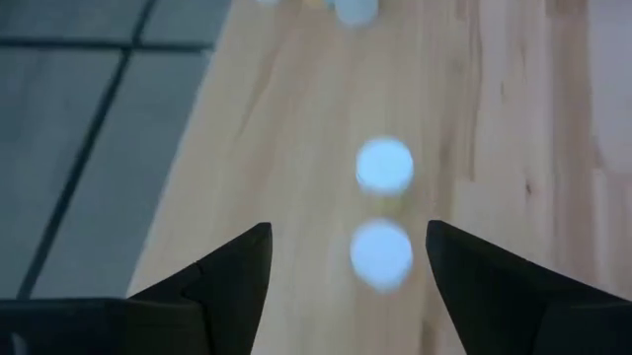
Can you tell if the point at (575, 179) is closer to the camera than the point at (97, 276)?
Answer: yes
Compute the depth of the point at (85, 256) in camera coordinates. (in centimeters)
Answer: 129.2 cm
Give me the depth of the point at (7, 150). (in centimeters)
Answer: 159.1 cm
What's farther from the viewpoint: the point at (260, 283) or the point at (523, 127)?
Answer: the point at (523, 127)
